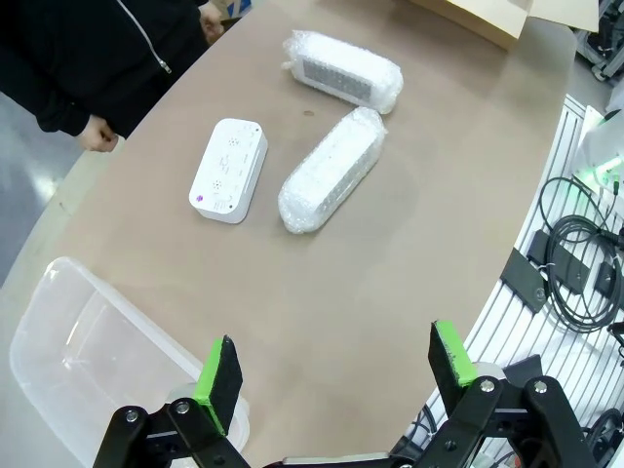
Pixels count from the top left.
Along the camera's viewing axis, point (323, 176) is 40 centimeters out.
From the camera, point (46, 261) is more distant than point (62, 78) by 93 centimeters.
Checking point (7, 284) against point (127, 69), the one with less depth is point (127, 69).
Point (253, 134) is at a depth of 45 centimeters.
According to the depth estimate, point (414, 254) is 45 centimeters from the camera.
